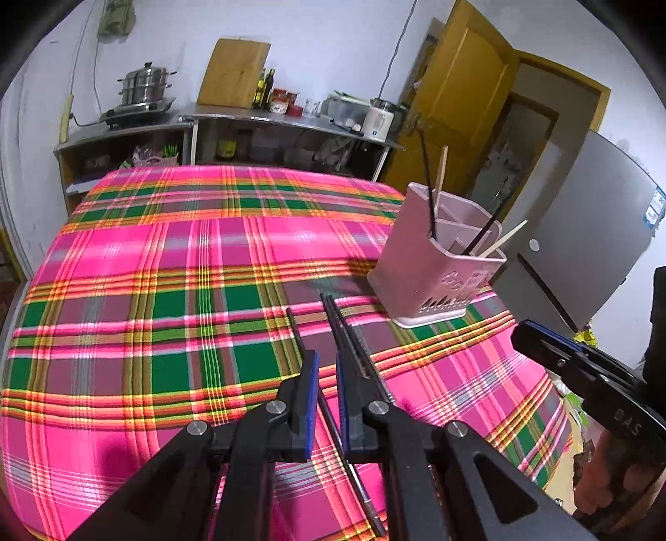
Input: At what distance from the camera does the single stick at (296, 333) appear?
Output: 24.9 cm
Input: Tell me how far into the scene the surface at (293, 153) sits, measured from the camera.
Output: 141.2 cm
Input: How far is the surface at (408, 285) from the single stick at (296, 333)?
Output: 13.3 cm
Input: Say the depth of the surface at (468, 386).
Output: 26.1 cm
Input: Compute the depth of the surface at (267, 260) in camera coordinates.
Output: 31.0 cm
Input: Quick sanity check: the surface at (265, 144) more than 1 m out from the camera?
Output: yes
